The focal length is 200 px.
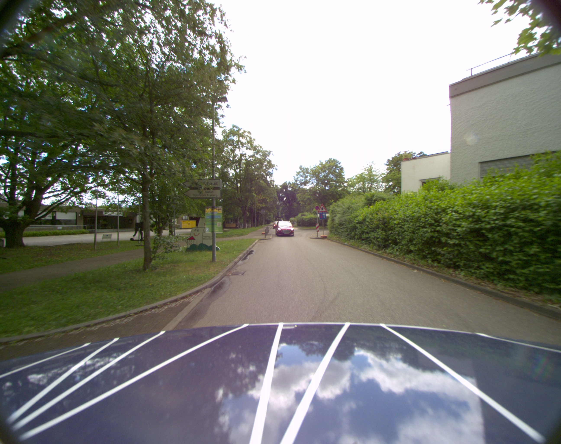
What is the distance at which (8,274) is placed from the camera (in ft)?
23.5

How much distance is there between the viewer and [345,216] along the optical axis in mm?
13383

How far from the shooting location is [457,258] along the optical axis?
493 centimetres

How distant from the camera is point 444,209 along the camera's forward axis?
562 cm

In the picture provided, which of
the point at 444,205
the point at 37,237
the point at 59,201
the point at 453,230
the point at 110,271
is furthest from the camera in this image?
the point at 37,237

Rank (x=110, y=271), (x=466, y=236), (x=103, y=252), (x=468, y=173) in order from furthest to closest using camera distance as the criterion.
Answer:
(x=103, y=252) → (x=468, y=173) → (x=110, y=271) → (x=466, y=236)

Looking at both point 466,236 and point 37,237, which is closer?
point 466,236

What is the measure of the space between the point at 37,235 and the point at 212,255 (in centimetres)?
3307

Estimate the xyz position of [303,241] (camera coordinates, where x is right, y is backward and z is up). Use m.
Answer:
(1.79, -15.76, -1.39)

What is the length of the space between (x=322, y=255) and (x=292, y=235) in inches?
503

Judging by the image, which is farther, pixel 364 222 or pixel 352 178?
pixel 352 178

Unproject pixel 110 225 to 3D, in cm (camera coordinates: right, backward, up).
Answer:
(-3324, -3819, -28)

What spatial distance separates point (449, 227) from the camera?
17.2ft

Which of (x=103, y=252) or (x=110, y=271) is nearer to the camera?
(x=110, y=271)

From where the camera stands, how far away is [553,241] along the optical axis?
10.8 ft

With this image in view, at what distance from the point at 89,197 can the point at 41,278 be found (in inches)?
500

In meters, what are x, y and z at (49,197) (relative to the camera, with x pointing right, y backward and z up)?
(-18.43, -15.65, 2.09)

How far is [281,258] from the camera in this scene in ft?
29.6

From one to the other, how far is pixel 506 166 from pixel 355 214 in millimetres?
6801

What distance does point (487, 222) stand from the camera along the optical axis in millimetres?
4121

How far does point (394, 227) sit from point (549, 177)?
4.55 meters

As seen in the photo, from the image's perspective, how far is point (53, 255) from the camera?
11186 mm

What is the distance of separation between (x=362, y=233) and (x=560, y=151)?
8109 mm
